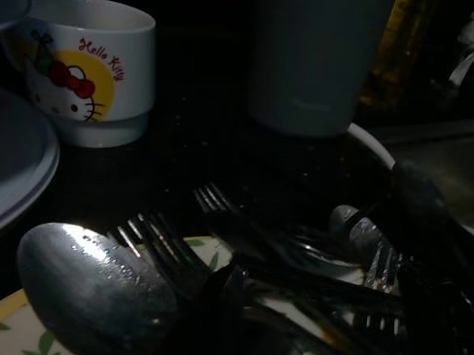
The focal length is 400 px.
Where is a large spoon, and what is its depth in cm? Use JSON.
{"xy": [95, 289], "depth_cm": 13.4}
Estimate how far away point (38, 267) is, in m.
0.134
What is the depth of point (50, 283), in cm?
13.3
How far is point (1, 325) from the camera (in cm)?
13.7
